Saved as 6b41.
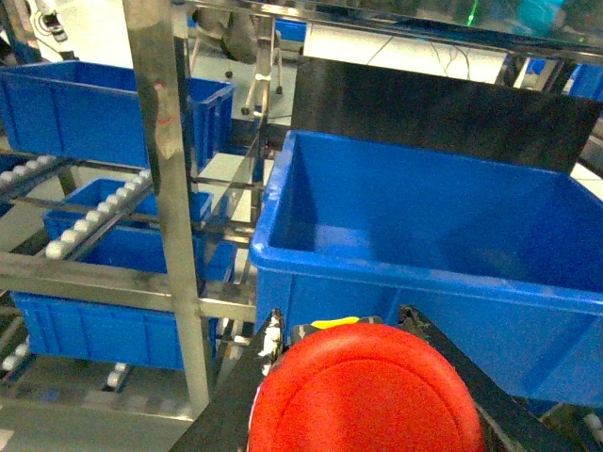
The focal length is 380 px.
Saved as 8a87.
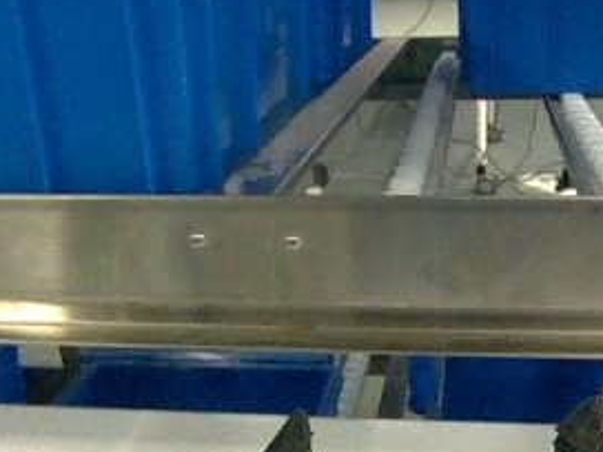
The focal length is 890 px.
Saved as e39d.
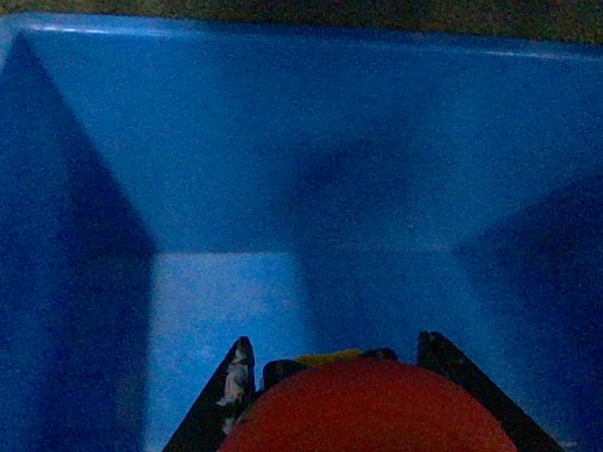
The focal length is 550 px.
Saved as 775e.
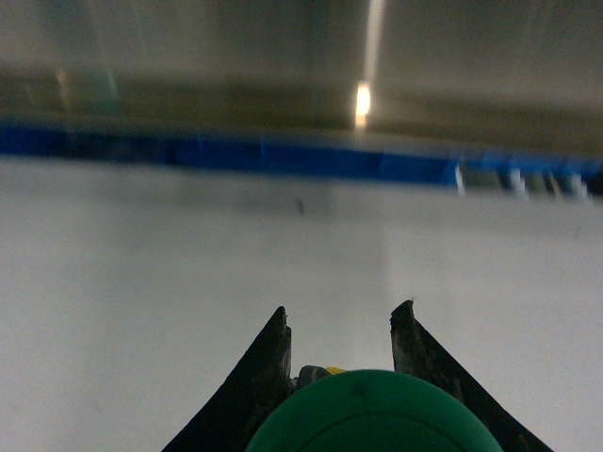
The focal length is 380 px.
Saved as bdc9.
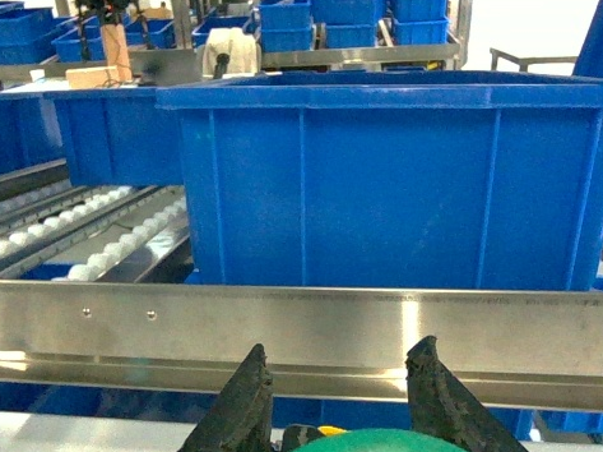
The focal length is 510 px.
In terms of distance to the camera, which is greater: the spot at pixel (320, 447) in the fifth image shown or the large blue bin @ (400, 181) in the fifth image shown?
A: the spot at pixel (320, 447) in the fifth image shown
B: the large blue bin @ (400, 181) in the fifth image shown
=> B
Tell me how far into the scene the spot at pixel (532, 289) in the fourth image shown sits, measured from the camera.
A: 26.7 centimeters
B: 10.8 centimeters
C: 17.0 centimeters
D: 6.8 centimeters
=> A
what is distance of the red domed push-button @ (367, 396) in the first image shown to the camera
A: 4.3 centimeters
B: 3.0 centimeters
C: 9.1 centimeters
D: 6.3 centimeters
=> D
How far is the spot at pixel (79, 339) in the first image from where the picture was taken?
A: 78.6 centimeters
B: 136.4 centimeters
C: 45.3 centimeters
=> A
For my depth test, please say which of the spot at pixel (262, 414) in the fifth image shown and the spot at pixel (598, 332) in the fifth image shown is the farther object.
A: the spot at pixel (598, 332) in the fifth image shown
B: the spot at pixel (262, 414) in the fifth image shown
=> A
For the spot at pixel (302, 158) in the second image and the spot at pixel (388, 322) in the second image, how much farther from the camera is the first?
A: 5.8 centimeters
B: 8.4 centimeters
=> B
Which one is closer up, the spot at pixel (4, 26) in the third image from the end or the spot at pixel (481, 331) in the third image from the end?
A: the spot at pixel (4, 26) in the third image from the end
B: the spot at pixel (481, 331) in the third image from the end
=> A
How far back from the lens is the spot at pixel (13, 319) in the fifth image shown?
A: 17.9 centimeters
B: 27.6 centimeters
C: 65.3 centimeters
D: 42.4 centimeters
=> D
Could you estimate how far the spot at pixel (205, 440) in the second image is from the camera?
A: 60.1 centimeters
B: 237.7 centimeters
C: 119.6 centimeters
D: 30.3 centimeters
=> A
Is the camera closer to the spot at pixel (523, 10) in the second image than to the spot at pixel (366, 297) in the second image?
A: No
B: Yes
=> A
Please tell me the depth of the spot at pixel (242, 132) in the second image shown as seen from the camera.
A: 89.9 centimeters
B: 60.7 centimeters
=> B
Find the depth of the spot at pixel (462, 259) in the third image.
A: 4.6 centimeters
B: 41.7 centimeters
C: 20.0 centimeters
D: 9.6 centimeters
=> B
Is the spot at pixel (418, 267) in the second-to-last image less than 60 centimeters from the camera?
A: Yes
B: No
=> A
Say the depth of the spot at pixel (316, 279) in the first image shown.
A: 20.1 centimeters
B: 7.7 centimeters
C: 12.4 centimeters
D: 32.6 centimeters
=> D
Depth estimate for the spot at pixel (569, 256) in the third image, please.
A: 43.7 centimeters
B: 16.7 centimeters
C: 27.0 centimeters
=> A
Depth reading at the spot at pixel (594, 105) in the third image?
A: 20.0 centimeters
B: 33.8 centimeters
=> B
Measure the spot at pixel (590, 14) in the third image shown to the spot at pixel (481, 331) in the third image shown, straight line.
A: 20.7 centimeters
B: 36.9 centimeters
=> A
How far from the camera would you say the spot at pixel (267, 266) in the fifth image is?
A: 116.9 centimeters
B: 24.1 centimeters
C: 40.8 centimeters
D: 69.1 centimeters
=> C
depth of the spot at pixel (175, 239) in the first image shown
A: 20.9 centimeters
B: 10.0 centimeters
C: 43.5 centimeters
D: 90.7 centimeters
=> C
